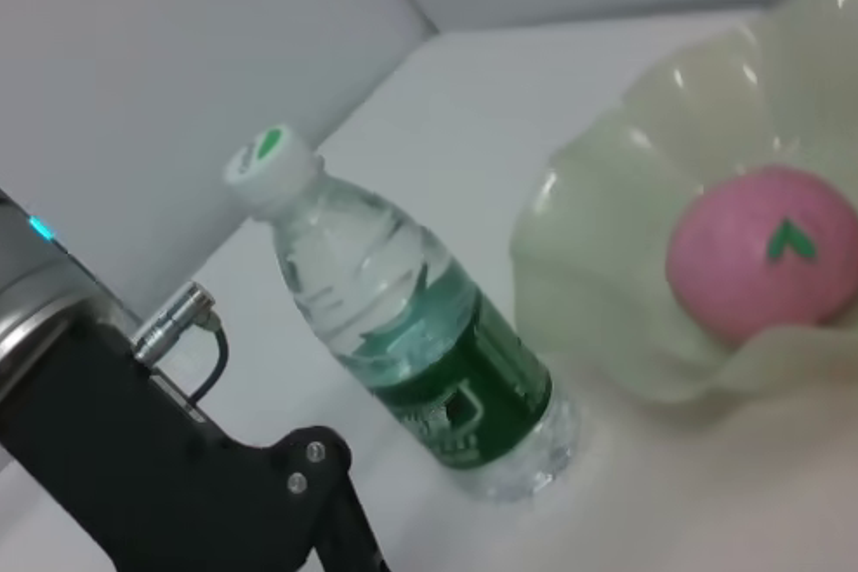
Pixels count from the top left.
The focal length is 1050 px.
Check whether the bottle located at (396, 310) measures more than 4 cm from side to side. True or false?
true
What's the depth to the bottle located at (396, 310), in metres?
0.378 m.
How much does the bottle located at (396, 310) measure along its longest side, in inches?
Estimated 7.1 in.
